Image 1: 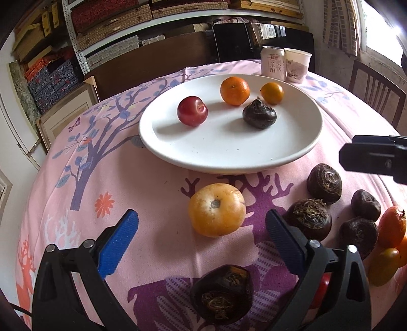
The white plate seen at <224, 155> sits 7 in from the camera.
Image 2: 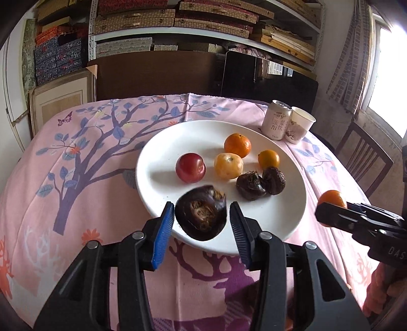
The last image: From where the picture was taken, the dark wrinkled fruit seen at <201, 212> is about 4 in away.
